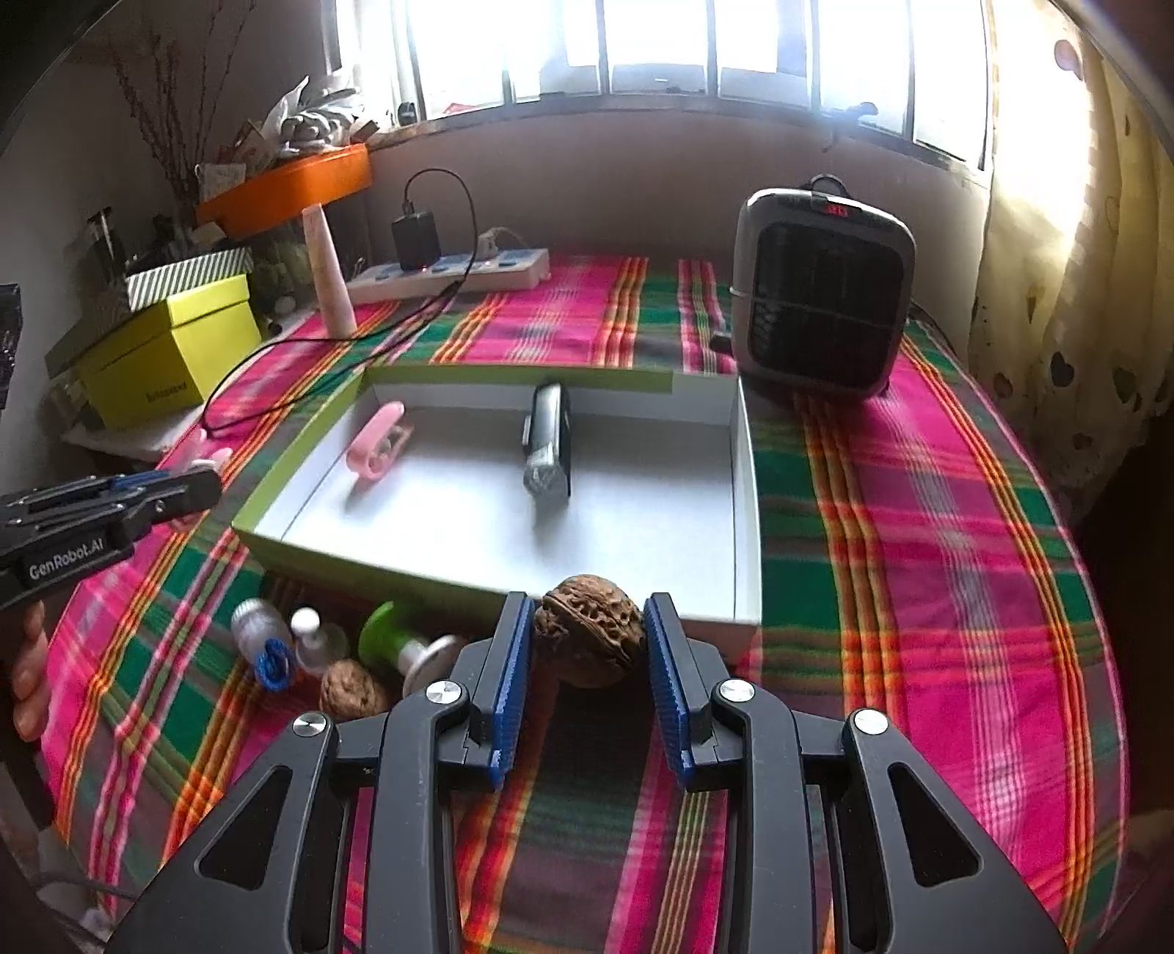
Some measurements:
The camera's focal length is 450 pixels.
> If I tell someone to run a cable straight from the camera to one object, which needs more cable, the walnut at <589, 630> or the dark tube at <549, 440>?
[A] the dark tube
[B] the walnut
A
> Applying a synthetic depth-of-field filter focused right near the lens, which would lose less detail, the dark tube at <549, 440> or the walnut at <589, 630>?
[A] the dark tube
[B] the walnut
B
